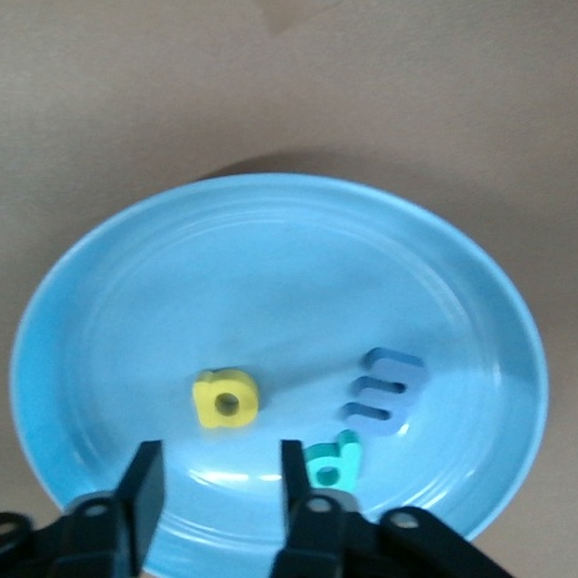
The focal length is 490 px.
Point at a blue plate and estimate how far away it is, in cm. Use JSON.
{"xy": [261, 265], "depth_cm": 17.4}
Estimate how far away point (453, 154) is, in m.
0.16
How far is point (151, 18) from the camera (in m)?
0.15
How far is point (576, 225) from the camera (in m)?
0.17
